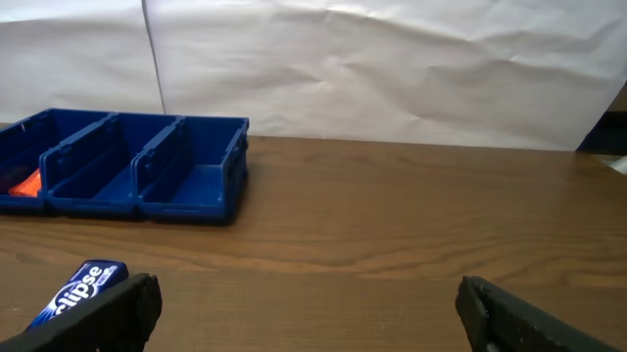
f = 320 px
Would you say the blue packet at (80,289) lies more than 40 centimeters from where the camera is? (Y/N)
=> N
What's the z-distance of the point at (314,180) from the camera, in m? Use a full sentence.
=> The point at (314,180) has a depth from the camera of 0.468 meters.
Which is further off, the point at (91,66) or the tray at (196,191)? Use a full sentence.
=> Out of the point at (91,66) and the tray at (196,191), the one further from the camera is the point at (91,66).
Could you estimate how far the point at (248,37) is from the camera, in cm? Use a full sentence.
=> The z-distance from the camera to the point at (248,37) is 52.4 centimeters.
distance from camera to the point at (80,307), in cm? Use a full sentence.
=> The camera is separated from the point at (80,307) by 7.0 centimeters.
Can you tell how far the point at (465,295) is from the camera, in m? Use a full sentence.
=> The distance between the lens and the point at (465,295) is 0.093 meters.
